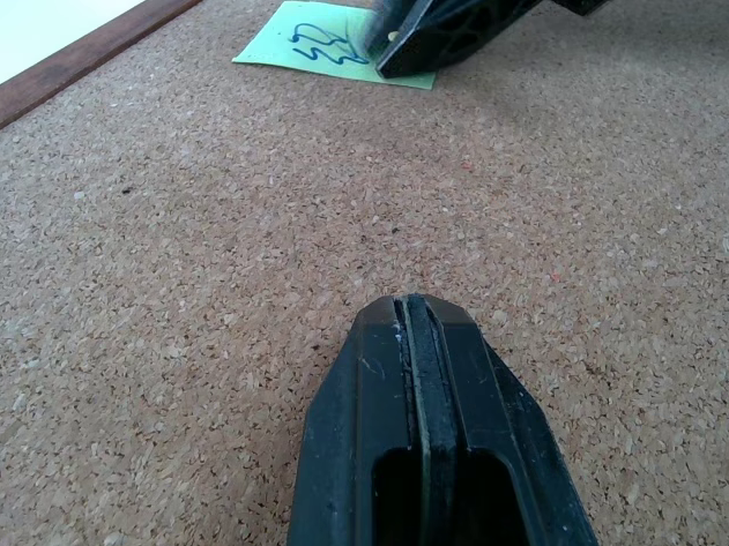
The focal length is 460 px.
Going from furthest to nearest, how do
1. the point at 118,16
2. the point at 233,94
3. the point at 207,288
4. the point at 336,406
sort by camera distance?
the point at 118,16
the point at 233,94
the point at 207,288
the point at 336,406

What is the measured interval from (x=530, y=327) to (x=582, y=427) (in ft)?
0.081

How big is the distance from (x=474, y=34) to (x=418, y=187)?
66 mm

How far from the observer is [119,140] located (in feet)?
0.483

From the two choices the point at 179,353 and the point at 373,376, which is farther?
the point at 179,353

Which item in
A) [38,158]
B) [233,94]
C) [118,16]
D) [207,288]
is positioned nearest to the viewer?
[207,288]

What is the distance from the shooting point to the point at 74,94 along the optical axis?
162 millimetres

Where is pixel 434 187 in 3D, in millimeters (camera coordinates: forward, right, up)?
(136, 21, 25)

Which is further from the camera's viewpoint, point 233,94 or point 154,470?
point 233,94

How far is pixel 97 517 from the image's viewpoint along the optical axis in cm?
8.4

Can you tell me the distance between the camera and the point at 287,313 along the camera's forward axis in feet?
0.361

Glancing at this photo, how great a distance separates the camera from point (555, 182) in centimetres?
13.7

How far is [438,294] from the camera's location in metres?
0.114

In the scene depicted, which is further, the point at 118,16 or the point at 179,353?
the point at 118,16

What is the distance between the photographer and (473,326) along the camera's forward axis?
81 millimetres

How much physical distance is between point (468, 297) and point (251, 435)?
0.196 ft

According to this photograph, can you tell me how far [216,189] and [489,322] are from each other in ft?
0.282

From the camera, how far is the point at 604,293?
0.114m

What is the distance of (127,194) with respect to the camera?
133 millimetres

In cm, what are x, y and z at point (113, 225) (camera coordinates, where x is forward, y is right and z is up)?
(12.6, -7.0, 1.3)

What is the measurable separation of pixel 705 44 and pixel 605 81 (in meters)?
0.059

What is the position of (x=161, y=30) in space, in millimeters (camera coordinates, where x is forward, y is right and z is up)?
(189, -85, 102)

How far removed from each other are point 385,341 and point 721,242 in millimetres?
108
